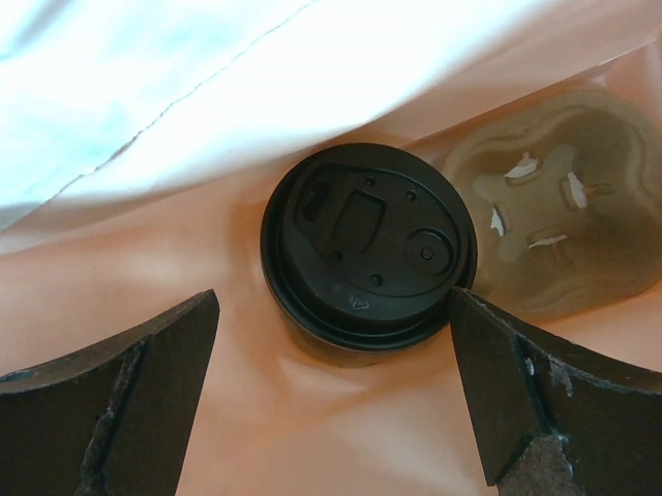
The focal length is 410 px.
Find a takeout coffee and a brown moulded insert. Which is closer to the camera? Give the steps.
Takeout coffee: at (367, 253), depth ≈ 15.5 cm
Brown moulded insert: at (559, 207), depth ≈ 18.3 cm
Depths: 15.5 < 18.3
Closer: takeout coffee
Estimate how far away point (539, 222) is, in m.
0.182
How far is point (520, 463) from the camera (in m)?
0.093
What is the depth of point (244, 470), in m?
0.169
